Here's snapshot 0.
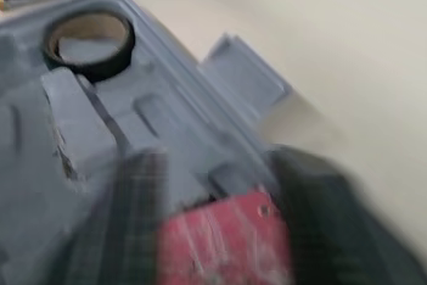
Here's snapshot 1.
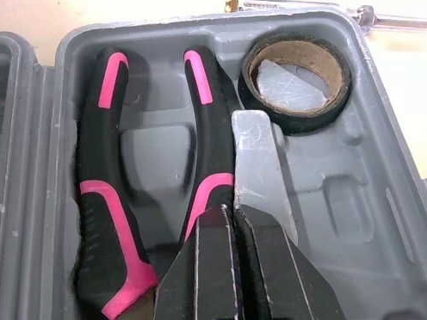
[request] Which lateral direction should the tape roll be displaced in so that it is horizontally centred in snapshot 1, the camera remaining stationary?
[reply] left
